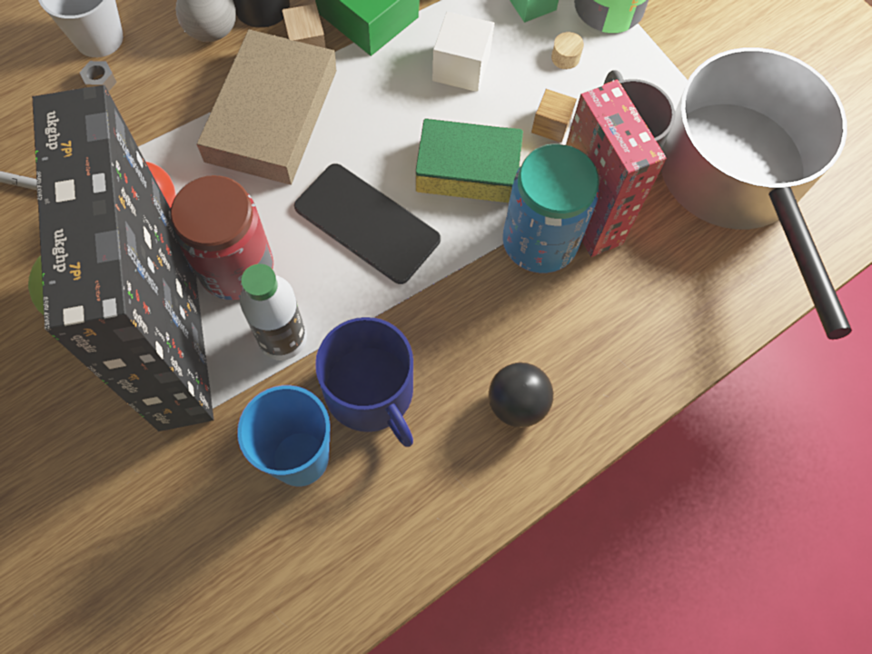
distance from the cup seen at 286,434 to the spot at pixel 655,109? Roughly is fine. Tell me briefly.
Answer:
Roughly 0.51 m.
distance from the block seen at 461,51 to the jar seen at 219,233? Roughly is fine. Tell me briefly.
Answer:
Roughly 0.36 m.
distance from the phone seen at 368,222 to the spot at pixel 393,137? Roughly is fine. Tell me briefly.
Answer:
Roughly 0.12 m.
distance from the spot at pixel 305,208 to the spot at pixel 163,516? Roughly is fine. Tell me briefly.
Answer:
Roughly 0.35 m.
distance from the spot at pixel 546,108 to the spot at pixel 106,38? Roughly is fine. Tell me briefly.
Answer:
Roughly 0.51 m.
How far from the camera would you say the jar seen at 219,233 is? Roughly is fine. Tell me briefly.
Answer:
0.78 m.
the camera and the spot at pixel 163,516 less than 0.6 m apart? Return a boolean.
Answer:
false
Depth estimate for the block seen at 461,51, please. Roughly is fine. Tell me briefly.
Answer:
The block seen at 461,51 sits about 0.95 m away.
